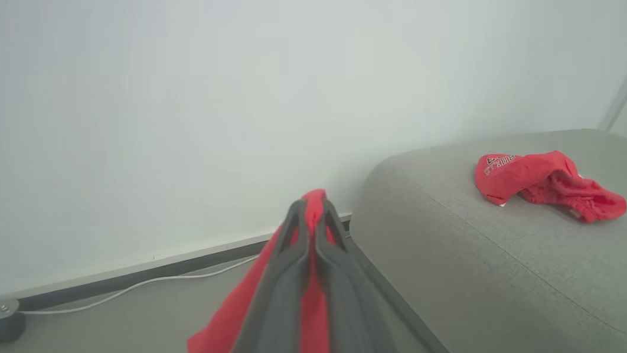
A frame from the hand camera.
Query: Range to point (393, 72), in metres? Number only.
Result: 0.733
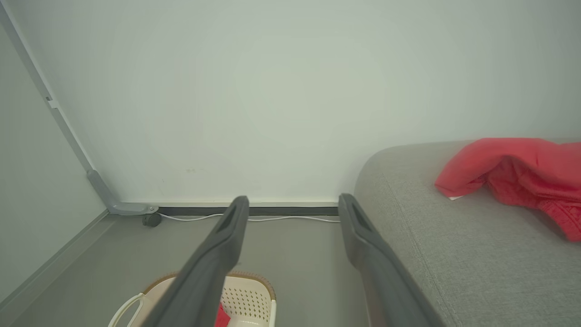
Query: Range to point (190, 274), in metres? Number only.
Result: 0.069
